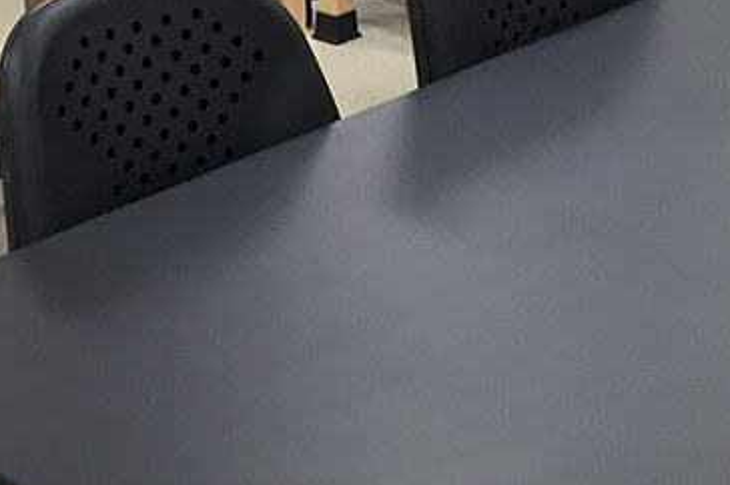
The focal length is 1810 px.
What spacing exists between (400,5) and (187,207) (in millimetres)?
2968

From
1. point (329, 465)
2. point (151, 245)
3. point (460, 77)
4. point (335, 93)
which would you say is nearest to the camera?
point (329, 465)

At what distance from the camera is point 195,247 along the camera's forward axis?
60.0 inches

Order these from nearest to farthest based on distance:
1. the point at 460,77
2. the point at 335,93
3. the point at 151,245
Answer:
1. the point at 151,245
2. the point at 460,77
3. the point at 335,93

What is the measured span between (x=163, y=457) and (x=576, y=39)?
3.02 ft

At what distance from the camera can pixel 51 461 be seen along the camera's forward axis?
1230 mm

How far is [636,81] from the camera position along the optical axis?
187 cm

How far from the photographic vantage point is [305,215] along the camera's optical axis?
1.58m

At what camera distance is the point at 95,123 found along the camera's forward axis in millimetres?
1696

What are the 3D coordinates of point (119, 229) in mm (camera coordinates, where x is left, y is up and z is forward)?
(212, 11, 1560)

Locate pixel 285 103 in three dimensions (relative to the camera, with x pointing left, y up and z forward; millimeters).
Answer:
(79, 139, 1810)

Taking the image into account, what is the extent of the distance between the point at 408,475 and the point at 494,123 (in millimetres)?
633

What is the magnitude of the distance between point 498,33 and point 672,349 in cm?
84

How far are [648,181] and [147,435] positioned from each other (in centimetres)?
58

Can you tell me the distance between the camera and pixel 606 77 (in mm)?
1881

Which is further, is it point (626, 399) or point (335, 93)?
point (335, 93)

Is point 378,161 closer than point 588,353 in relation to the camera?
No

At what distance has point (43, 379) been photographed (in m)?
1.33

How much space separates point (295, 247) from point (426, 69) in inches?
23.0

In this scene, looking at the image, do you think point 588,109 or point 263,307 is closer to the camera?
point 263,307

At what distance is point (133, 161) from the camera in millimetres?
1726

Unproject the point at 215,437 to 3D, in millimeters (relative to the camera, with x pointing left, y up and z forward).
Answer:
(103, -134, 1249)

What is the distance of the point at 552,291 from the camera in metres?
1.44
